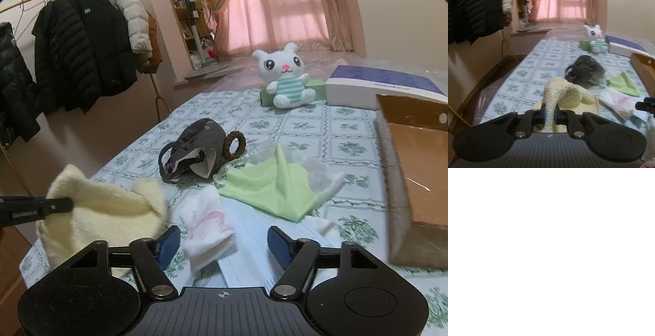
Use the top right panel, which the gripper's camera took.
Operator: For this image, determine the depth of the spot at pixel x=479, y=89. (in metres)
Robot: About 1.069 metres.
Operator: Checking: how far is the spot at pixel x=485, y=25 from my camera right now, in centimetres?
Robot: About 51.8 centimetres.
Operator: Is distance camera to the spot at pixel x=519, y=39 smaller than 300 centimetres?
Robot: Yep.
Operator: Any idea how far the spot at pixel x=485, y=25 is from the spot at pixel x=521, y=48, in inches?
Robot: About 40.7 inches.
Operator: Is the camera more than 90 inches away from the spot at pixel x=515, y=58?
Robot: Nope.
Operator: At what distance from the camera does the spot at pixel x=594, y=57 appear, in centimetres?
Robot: About 48.6 centimetres.
